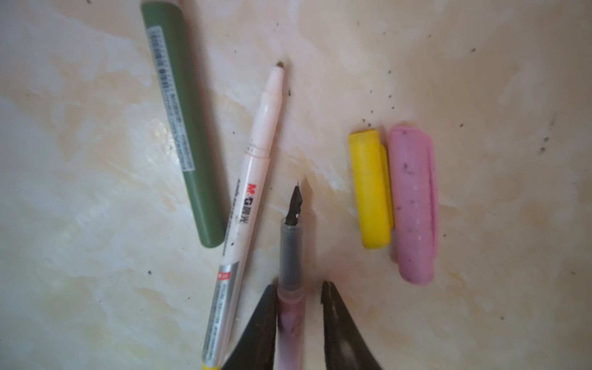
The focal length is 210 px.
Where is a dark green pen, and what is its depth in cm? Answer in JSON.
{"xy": [184, 128], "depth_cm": 7.0}
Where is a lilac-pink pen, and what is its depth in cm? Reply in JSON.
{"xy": [290, 253], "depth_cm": 8.2}
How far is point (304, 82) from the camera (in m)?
0.076
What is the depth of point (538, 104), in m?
0.078
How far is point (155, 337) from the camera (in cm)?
10.3
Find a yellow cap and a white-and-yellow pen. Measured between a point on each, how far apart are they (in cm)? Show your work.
Yellow cap: pixel (372, 189), depth ≈ 7.5 cm
White-and-yellow pen: pixel (253, 179), depth ≈ 7.7 cm
Gap across the image ≈ 4.4 cm
Depth gap = 7.7 − 7.5 = 0.2 cm
Distance = √(gap across the image² + depth gap²) = √(4.4² + 0.2²) = 4.4 cm
